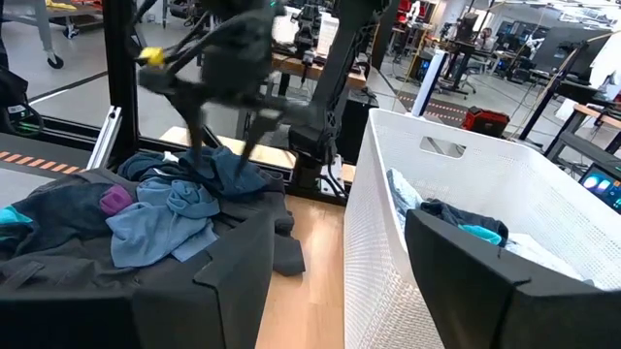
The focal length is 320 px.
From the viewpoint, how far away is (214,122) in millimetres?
2628

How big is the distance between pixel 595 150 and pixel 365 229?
11.888 ft

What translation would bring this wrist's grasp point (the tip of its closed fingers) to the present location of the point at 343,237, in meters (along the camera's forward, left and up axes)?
(0.463, -0.052, -0.097)

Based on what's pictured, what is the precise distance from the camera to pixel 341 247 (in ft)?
1.793

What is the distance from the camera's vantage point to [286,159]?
2.480ft

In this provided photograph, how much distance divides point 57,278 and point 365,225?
1.203ft

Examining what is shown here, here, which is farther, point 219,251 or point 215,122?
point 215,122

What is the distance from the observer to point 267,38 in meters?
0.306

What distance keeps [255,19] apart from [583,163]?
166.37 inches

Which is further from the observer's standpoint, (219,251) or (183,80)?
(183,80)

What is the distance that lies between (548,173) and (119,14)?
0.746 metres

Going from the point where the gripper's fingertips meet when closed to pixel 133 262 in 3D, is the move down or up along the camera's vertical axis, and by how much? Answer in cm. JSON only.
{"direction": "down", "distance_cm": 9.2}

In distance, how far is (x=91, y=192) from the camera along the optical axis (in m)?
0.422

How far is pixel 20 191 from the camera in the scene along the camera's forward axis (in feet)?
1.541

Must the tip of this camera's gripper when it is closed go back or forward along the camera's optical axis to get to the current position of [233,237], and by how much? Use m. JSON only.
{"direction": "back", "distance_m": 0.028}

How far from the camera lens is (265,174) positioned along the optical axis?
0.559m

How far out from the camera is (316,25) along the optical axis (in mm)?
1964

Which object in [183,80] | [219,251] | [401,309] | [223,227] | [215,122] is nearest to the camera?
[219,251]

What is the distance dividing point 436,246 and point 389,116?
0.474 metres

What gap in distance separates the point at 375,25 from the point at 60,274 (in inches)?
23.23

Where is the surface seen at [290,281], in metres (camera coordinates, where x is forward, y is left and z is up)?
(0.461, 0.026, -0.159)

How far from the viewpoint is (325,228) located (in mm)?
584

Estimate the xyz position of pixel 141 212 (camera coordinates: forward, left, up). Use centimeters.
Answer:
(41.5, 22.2, -5.2)

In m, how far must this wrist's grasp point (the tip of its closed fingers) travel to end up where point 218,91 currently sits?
0.249

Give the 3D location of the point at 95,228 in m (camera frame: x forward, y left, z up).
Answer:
(0.411, 0.282, -0.072)

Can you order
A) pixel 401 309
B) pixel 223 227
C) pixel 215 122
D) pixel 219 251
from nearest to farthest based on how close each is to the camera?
pixel 219 251
pixel 401 309
pixel 223 227
pixel 215 122
